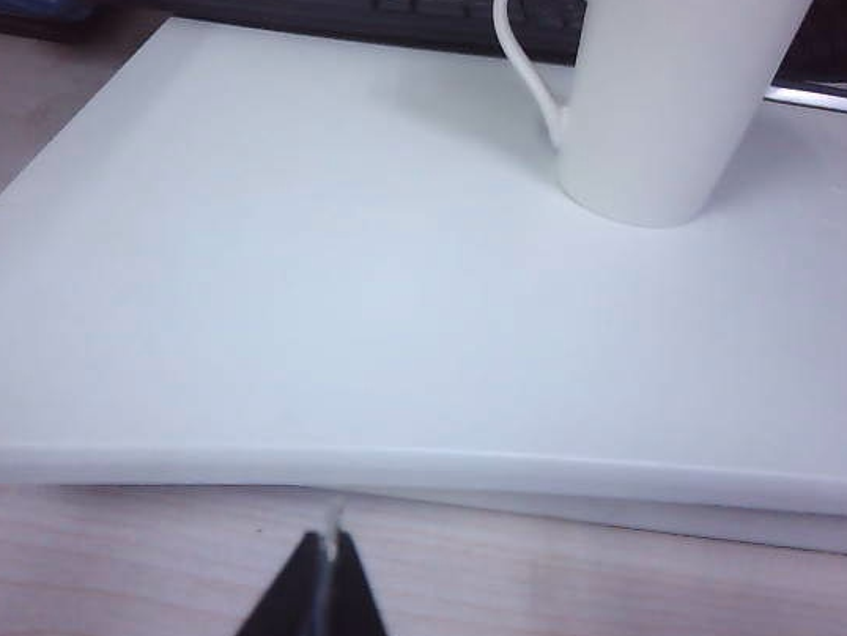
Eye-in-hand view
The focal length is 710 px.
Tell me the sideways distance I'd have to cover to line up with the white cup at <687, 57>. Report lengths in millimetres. 114 millimetres right.
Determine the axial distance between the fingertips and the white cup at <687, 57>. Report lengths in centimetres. 20.9 centimetres.
